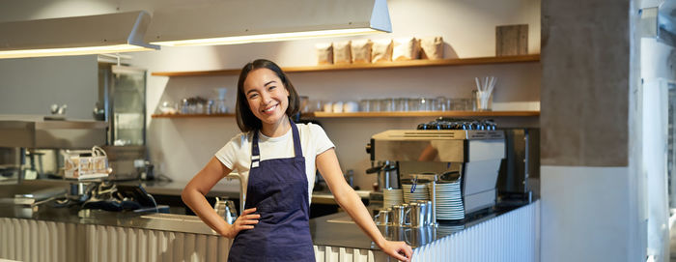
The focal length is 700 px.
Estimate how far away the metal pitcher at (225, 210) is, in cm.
294.5
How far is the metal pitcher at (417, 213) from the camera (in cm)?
298.2
